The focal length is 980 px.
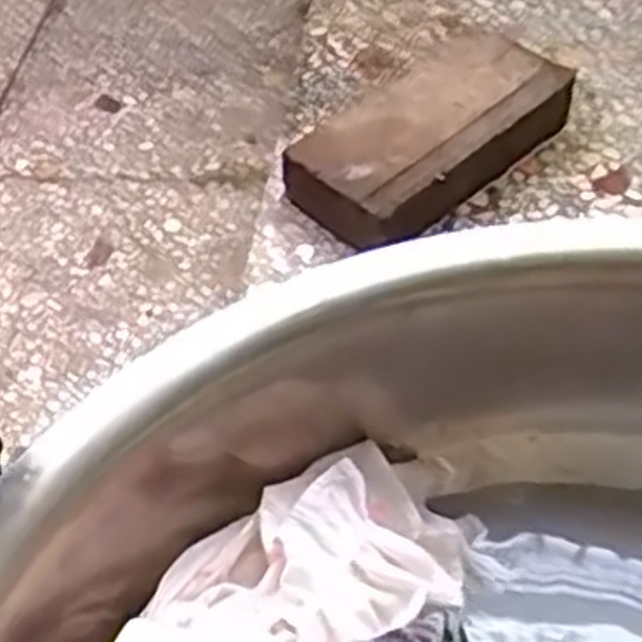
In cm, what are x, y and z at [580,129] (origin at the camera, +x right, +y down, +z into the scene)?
(20.6, -15.3, 81.4)

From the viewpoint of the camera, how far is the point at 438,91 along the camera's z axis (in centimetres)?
78.0

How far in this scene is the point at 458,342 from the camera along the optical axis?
1.693ft

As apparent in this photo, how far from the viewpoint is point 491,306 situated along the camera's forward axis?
0.509m

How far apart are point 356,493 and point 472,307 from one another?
113 mm

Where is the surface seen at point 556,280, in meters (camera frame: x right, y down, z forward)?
(0.118, -0.020, 0.509)

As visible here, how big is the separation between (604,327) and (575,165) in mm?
297

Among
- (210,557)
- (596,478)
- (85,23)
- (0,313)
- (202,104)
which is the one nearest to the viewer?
(210,557)

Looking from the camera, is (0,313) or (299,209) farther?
(0,313)

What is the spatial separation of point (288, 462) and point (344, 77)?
1.411 feet

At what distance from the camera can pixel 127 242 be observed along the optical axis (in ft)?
2.934

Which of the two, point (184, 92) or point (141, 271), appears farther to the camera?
point (184, 92)

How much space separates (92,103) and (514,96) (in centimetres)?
47.1

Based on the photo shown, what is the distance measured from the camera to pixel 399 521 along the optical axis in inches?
20.53

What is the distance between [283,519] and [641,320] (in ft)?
0.679

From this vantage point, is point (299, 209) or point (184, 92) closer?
point (299, 209)

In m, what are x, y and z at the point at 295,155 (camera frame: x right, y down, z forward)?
(-0.019, -0.124, 0.740)

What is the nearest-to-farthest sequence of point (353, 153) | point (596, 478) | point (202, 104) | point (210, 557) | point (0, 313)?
point (210, 557) → point (596, 478) → point (353, 153) → point (0, 313) → point (202, 104)

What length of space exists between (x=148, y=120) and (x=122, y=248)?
0.179m

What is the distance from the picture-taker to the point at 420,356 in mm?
524

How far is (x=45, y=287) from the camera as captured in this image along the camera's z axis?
86.7 centimetres

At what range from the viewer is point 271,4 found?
1.105 meters

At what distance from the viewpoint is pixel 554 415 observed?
0.531 m
